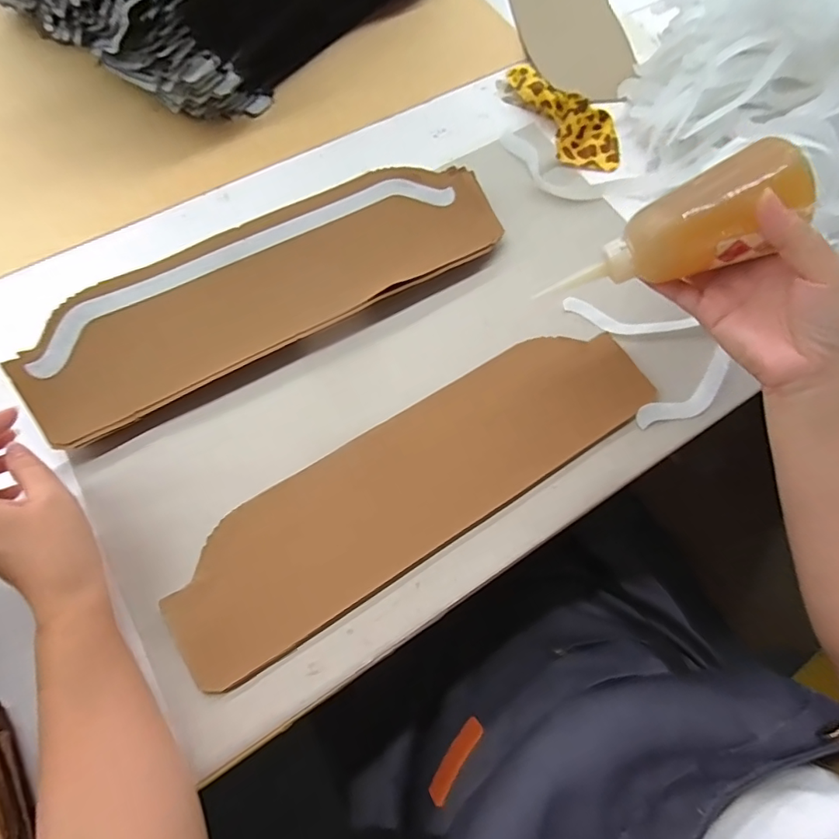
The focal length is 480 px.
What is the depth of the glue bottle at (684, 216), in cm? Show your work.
Edges: (540, 296), (796, 146)
Real size ≈ 20.1 cm
Apparent size = sqrt((796 - 540)^2 + (296 - 146)^2) = 297 px
Distance = focal length * real size / apparent size = 480 * 20.1 / 297 = 32.5 cm
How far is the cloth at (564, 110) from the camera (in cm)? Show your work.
Edges: (502, 85), (619, 157)
Real size ≈ 15.0 cm
Apparent size = sqrt((619 - 502)^2 + (157 - 85)^2) = 137 px
Distance = focal length * real size / apparent size = 480 * 15.0 / 137 = 52.6 cm
